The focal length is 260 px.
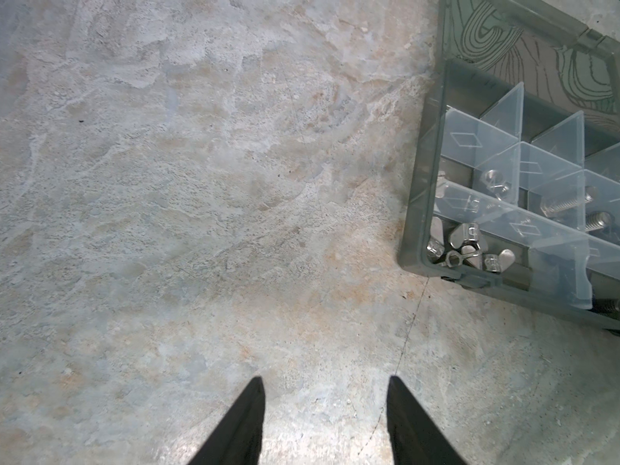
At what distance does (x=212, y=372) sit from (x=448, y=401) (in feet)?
0.668

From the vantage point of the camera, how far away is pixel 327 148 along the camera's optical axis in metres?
0.260

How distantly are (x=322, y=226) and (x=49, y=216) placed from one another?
0.209 m

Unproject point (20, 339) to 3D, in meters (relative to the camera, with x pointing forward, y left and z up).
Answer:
(0.190, 0.198, -0.069)

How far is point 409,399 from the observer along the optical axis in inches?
3.01

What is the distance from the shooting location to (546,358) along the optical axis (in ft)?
0.814

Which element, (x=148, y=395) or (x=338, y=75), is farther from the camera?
(x=338, y=75)

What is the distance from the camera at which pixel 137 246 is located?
214mm

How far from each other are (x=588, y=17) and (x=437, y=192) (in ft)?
1.479

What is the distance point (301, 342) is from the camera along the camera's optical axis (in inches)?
8.54

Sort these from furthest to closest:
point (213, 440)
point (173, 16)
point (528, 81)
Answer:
point (528, 81) → point (173, 16) → point (213, 440)

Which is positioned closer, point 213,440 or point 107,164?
point 213,440

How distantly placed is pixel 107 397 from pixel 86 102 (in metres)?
0.218

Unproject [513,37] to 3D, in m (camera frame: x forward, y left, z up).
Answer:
(0.339, -0.275, 0.245)

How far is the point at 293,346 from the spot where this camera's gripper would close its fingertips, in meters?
0.129

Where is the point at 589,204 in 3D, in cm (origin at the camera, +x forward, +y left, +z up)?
(26.3, -30.3, 2.9)

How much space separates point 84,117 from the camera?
0.754 ft

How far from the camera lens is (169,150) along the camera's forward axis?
0.235m

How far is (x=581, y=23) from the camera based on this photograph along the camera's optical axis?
1.151 feet

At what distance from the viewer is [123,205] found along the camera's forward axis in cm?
21.9

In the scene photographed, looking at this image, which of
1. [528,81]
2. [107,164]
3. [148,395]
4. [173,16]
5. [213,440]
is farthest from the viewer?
[528,81]

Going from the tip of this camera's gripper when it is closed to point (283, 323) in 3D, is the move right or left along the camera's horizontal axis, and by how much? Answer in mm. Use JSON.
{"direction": "left", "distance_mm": 26}

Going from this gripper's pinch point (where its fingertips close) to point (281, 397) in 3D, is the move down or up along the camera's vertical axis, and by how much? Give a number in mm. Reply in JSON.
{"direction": "down", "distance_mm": 69}

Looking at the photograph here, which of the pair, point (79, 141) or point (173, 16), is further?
point (173, 16)

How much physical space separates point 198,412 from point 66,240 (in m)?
0.155

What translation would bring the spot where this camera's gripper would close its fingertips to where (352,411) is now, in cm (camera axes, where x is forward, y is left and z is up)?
(11.9, -3.1, -8.5)

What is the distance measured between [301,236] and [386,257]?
3.26 inches
